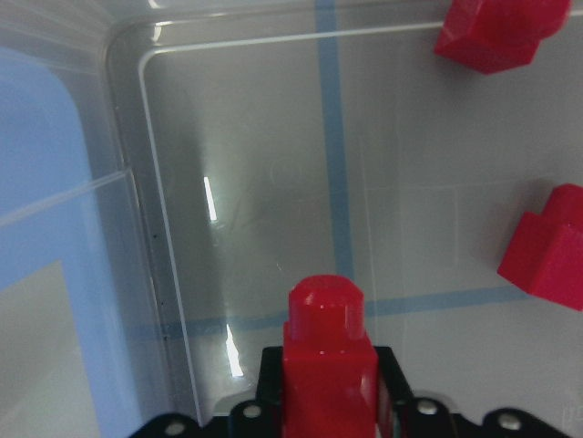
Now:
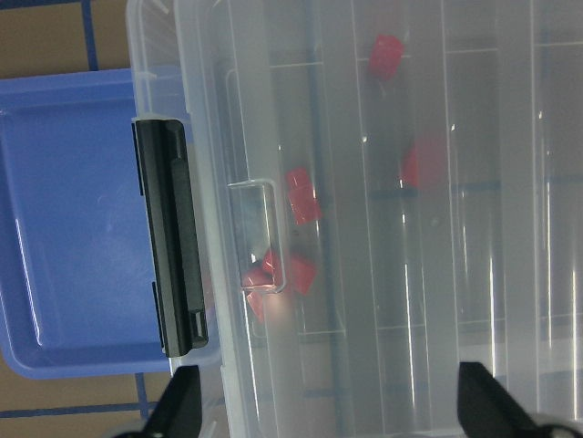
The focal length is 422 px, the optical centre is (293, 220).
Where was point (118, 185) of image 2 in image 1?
out of view
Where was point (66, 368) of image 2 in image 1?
out of view
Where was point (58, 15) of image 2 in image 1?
out of view
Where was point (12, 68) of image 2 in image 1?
out of view
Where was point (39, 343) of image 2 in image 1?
out of view
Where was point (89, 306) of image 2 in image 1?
out of view
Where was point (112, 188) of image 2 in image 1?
out of view
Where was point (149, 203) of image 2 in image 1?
out of view
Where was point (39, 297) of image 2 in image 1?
out of view
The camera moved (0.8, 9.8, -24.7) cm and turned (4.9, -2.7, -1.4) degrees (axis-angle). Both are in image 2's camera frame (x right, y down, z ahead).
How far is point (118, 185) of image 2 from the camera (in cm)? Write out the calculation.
Same point in image 1: out of view, so can't triangulate
Estimated depth ≈ 47.9 cm
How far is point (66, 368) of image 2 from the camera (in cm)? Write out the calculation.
Same point in image 1: out of view, so can't triangulate
Estimated depth ≈ 49.8 cm
